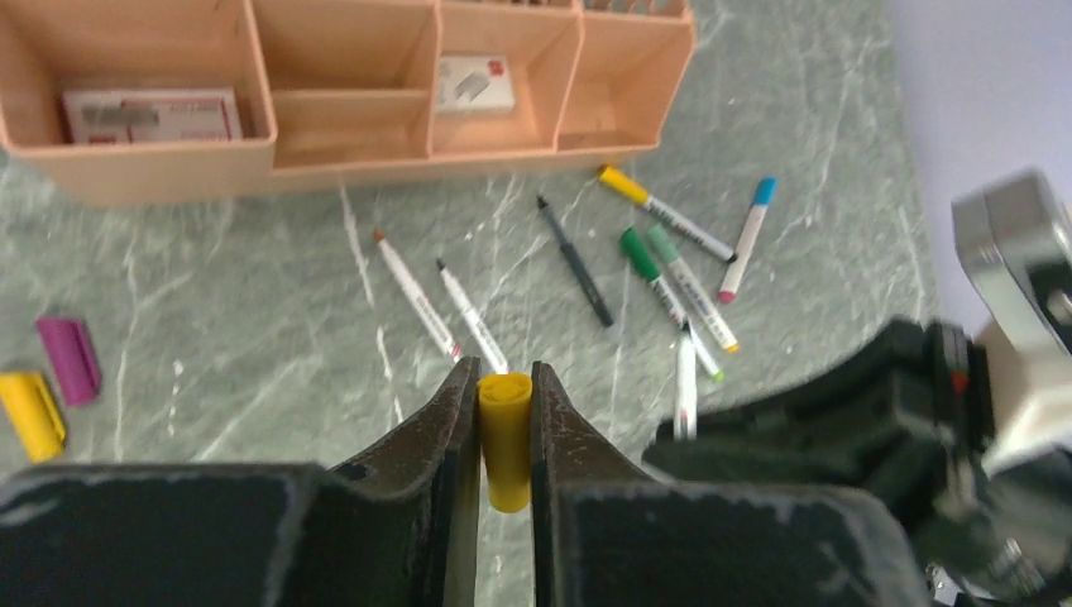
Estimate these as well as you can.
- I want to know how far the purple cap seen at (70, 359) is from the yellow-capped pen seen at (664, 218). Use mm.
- They're about 365 millimetres apart.
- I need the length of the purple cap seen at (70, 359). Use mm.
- It comes to about 42 millimetres.
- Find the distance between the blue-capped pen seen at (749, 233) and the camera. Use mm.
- The depth is 452 millimetres.
